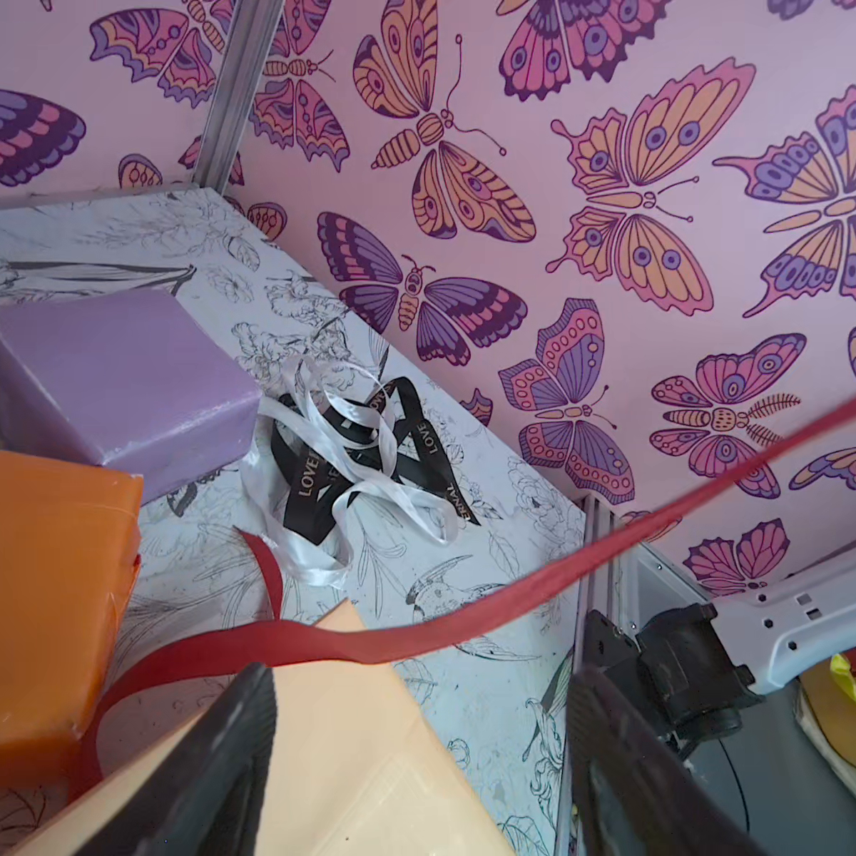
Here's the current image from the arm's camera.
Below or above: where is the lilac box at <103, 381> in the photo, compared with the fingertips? Above
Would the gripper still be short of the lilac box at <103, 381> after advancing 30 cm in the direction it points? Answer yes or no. No
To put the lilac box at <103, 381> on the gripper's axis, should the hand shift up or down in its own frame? down
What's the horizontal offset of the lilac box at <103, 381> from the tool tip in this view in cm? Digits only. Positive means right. -21.1
